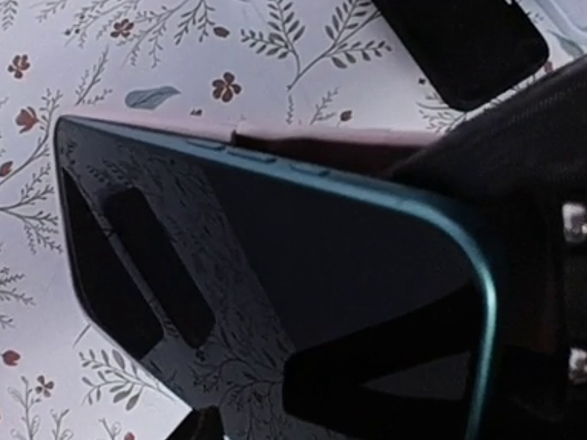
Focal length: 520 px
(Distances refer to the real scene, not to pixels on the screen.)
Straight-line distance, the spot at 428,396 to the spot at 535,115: 4.2 cm.
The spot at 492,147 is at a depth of 6.3 cm.
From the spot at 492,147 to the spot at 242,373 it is 6.8 cm.
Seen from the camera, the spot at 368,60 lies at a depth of 28.1 cm.
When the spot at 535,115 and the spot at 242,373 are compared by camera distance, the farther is the spot at 242,373.
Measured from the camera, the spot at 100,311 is 15.2 cm away.
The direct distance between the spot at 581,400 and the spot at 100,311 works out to 13.3 cm.
